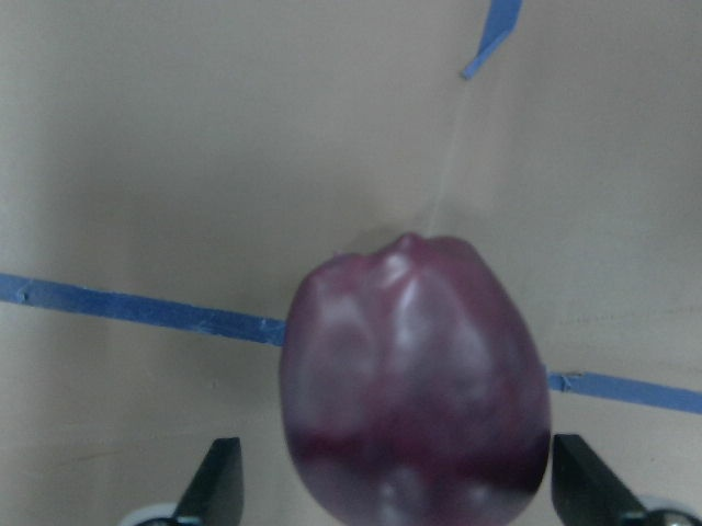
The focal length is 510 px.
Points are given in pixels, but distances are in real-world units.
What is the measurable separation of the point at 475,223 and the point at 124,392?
0.466 feet

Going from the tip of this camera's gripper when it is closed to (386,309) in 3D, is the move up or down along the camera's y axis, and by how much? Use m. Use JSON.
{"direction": "up", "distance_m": 0.044}

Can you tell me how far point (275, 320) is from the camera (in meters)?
0.185

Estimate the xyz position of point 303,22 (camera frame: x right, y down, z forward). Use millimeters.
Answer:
(-16, -76, 160)

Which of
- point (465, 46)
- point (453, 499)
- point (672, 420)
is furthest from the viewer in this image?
point (672, 420)

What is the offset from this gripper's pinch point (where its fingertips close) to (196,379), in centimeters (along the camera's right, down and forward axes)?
(-7.0, -1.5, 2.8)

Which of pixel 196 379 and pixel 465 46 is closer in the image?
pixel 465 46

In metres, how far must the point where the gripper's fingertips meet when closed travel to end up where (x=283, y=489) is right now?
0.067

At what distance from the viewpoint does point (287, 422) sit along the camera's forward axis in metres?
0.163

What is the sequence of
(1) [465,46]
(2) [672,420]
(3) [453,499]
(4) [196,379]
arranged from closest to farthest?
(3) [453,499] < (1) [465,46] < (4) [196,379] < (2) [672,420]

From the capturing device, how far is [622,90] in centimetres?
17.3

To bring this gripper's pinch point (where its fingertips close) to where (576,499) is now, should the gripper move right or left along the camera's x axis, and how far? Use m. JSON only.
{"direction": "right", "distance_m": 0.044}

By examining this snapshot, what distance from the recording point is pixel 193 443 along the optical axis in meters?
0.194

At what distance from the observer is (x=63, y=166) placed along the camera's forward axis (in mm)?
165

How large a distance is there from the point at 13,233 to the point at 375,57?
0.437ft

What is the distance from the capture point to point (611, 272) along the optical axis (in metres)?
0.190

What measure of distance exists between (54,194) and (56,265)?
0.024 meters

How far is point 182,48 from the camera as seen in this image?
0.521 ft

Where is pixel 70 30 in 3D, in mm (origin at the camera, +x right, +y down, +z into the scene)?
(-87, -72, 155)

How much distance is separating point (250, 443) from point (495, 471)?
96mm

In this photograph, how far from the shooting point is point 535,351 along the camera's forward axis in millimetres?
177

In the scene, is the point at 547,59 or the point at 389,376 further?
the point at 547,59

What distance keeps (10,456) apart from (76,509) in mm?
32

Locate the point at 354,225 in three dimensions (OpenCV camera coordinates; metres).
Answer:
(0.000, -0.014, 0.178)

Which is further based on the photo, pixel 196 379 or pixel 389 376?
pixel 196 379

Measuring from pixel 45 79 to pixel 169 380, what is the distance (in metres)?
0.108

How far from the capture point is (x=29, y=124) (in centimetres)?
16.1
